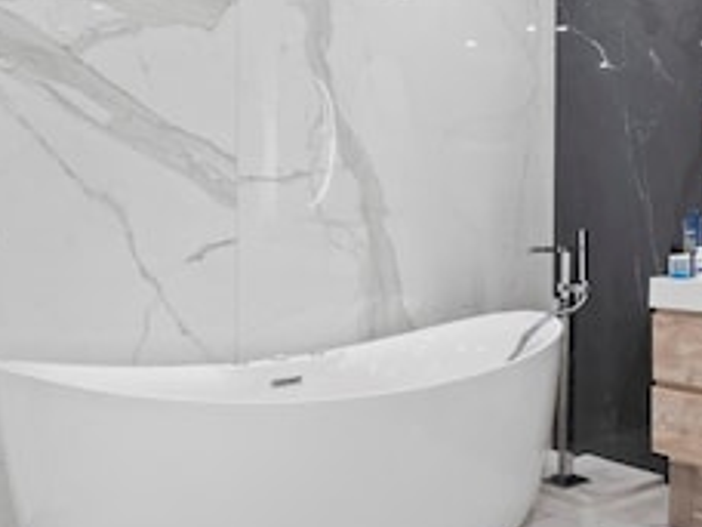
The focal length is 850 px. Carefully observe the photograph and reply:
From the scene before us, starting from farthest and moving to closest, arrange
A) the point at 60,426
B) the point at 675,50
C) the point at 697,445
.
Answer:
the point at 675,50, the point at 697,445, the point at 60,426

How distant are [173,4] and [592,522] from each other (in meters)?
2.20

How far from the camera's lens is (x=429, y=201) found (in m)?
3.45

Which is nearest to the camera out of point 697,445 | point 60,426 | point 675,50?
point 60,426

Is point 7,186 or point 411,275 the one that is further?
point 411,275

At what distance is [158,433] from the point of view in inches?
82.8

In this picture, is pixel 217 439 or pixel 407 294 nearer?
pixel 217 439

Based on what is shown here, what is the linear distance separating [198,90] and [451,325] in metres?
1.21

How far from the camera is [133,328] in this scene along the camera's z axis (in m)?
2.88

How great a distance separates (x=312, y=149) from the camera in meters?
3.16

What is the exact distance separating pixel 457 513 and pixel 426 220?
1.29m

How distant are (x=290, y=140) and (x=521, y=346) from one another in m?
1.12

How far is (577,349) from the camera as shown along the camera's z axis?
12.0 ft

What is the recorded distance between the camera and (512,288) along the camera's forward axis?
3.71 metres

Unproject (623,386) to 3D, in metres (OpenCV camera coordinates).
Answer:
(1.15, 0.52, 3.44)

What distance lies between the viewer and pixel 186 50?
9.59 feet

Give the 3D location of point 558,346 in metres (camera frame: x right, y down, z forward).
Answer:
(0.71, 0.28, 2.83)

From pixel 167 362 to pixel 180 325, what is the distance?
0.12 meters

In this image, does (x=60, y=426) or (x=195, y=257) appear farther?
(x=195, y=257)

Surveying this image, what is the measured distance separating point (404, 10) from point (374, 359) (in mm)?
1346

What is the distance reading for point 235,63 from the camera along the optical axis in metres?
3.01

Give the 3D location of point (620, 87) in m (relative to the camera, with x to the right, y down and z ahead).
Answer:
(1.13, -0.75, 3.41)

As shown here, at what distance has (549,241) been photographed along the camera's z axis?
3.81m
